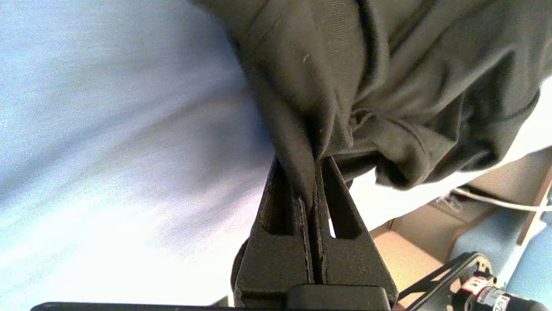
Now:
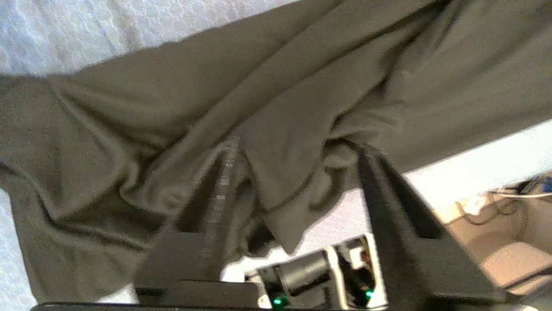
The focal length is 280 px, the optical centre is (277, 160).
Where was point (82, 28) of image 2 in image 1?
out of view
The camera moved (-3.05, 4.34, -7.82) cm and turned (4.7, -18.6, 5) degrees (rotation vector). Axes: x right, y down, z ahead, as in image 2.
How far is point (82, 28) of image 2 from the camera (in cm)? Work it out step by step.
Match in image 1: out of view, so can't triangulate
Estimated depth ≈ 16.2 cm
